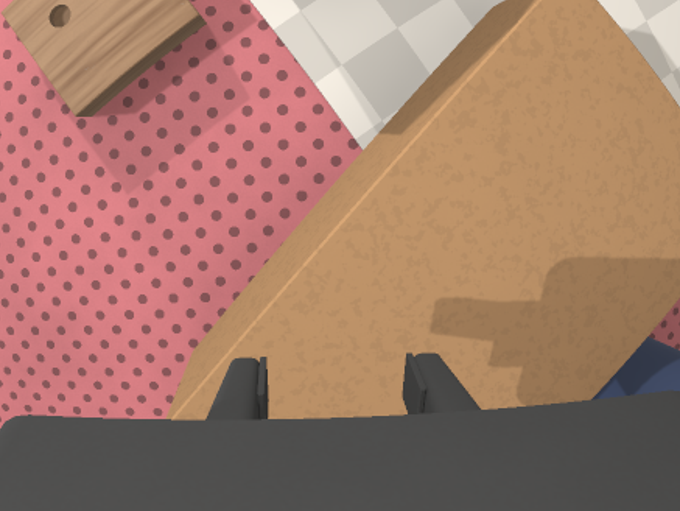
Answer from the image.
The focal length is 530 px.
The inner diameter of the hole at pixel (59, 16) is 1.0 cm.
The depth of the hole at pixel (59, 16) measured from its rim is 0.4 cm.
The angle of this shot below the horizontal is 76 deg.
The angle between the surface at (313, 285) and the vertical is 90 deg.
